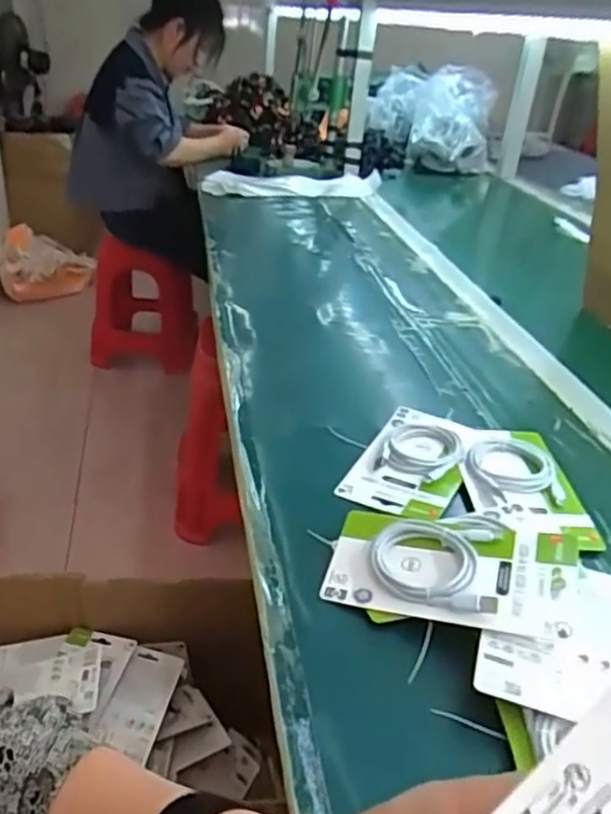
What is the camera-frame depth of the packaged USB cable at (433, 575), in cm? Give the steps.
Edge pixels: (333, 549), (575, 586)
Real size parallel to the image plane ≈ 19.3 cm
Apparent size = √((575 - 333)² + (586 - 549)²) = 245 px
Focal length ≈ 670 px
Depth = focal length · real size / apparent size = 670 · 19.3 / 245 = 52.8 cm
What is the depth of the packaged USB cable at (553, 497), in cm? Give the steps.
Edge pixels: (465, 485), (604, 540)
Real size parallel to the image plane ≈ 14.4 cm
Apparent size = √((604 - 465)² + (540 - 485)²) = 149 px
Depth = focal length · real size / apparent size = 670 · 14.4 / 149 = 64.8 cm
